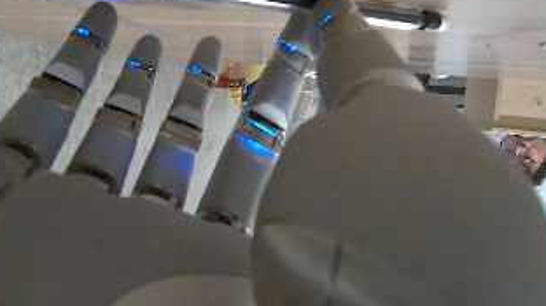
What distance separates the spot at pixel column 466, row 100 from the spot at pixel column 237, row 69? Answer in millimeters. -> Roughly 524 millimetres.
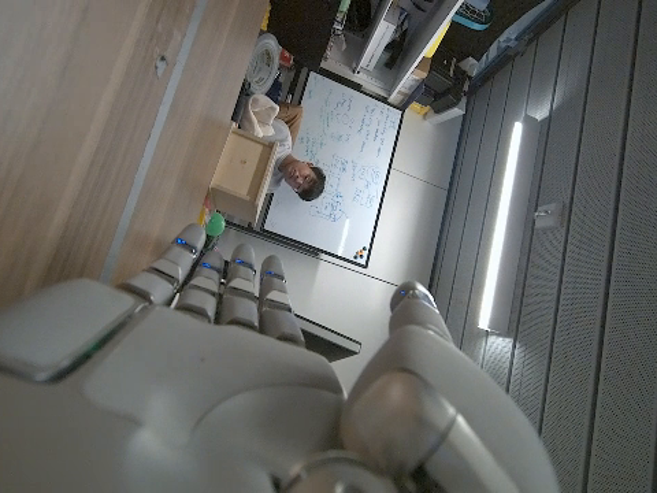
What distance separates the box seen at column 238, row 167 from the spot at pixel column 378, row 193? Answer in millimeters. -> Roughly 1767 millimetres.
